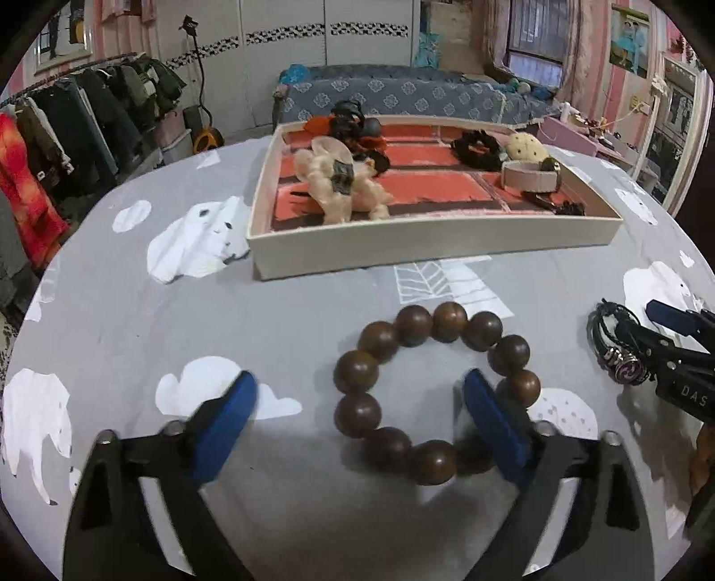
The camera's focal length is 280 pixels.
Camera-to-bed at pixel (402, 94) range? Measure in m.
1.15 metres
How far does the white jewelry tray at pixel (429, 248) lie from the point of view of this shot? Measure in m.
0.17 metres
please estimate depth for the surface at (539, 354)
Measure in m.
0.13 metres
